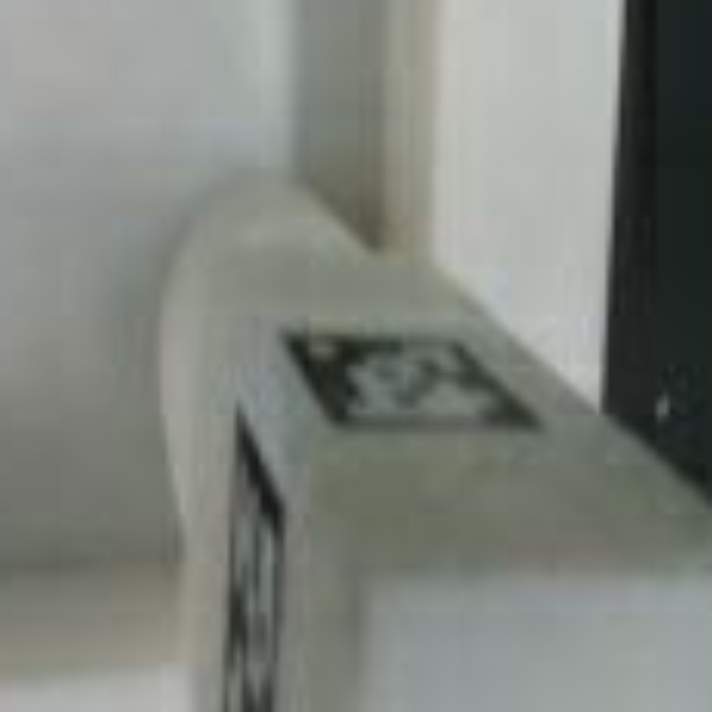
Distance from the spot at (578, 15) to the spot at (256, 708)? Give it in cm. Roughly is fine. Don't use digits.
eight centimetres
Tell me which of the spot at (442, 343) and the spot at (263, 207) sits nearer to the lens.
the spot at (442, 343)
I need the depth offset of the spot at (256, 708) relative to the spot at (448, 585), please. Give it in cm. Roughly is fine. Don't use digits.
two centimetres
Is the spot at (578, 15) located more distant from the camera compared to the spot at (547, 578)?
yes
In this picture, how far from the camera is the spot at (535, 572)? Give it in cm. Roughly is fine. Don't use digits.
seven centimetres
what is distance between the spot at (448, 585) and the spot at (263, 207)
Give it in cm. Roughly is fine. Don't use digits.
nine centimetres
